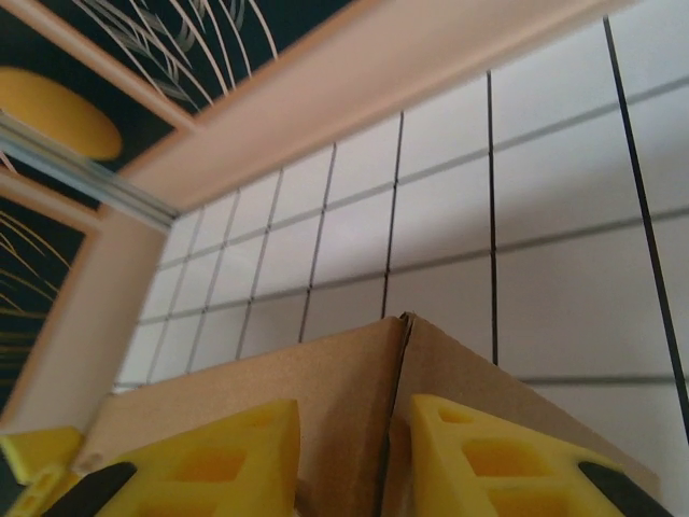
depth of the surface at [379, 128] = 48.9 cm.
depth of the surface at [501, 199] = 34.2 cm.
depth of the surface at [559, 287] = 28.3 cm.
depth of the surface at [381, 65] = 46.8 cm.
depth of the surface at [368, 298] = 39.1 cm.
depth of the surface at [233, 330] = 51.2 cm.
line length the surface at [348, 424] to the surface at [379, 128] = 43.5 cm.
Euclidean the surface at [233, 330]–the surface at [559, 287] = 36.6 cm.
